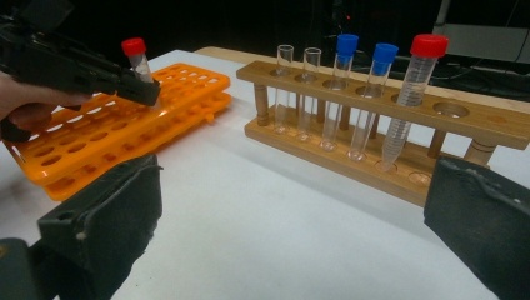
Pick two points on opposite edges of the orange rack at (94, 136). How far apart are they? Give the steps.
Physical size ≈ 23.9 cm
Edge pixels: (25, 174), (214, 73)
Size in the image = √((214 - 25)² + (174 - 73)²) = 214 px
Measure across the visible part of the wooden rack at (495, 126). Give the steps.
Physical size ≈ 8.9 cm
Edge pixels: (368, 183), (387, 87)
Size in the image = √((387 - 368)² + (183 - 87)²) = 98 px
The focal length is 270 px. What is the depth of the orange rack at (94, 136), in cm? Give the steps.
Depth = focal length × physical size / size in the image = 270 × 23.9 / 214 = 30.2 cm
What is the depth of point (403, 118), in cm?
20.4
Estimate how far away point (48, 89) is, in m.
0.240
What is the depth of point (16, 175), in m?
0.317
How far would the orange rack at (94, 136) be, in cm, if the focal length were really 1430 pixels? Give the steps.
Depth = focal length × physical size / size in the image = 1430 × 23.9 / 214 = 159.7 cm
